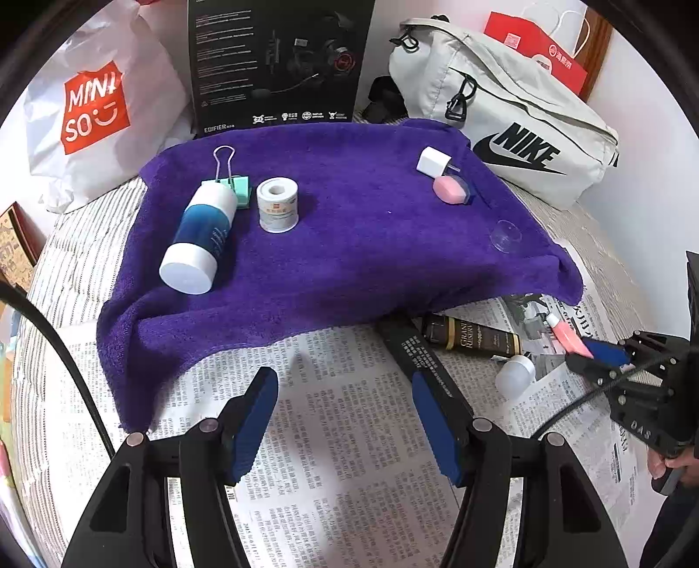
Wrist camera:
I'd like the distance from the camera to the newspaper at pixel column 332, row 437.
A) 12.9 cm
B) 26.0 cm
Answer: A) 12.9 cm
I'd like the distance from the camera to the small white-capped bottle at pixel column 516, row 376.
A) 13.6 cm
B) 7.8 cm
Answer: A) 13.6 cm
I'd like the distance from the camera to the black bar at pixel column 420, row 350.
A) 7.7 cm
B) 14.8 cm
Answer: B) 14.8 cm
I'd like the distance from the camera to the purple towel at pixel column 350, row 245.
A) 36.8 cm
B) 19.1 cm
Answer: B) 19.1 cm
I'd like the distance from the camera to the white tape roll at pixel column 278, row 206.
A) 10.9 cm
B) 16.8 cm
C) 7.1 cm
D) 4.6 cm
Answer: B) 16.8 cm
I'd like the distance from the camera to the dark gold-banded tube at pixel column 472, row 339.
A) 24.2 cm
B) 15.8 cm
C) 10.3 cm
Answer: B) 15.8 cm
